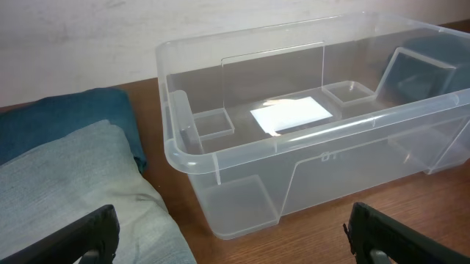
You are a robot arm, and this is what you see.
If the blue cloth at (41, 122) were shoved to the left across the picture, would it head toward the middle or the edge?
the edge
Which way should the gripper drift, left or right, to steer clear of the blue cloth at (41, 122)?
right
